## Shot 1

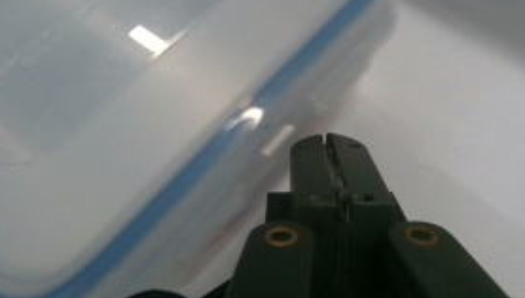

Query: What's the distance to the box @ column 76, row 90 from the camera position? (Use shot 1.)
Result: I'd say 17.4 cm.
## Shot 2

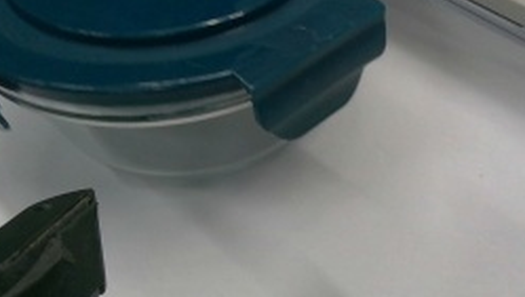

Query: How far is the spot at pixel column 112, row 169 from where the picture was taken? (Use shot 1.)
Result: About 15.8 cm from the camera.
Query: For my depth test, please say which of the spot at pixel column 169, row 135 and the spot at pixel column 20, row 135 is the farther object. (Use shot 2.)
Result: My answer is the spot at pixel column 20, row 135.
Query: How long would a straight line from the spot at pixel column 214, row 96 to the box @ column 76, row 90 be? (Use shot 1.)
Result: Around 5.8 cm, point to point.
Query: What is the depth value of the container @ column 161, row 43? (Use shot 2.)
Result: The camera is 12.9 cm from the container @ column 161, row 43.
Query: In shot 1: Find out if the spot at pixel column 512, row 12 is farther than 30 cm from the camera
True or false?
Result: False
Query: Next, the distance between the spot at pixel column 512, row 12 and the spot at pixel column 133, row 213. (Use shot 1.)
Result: Just about 17.1 cm.
